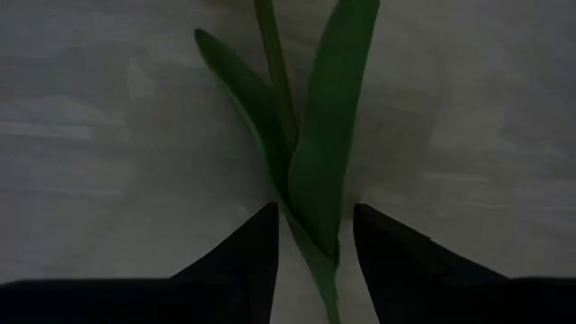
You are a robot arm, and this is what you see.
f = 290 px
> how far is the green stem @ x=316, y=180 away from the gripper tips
1.3 cm.
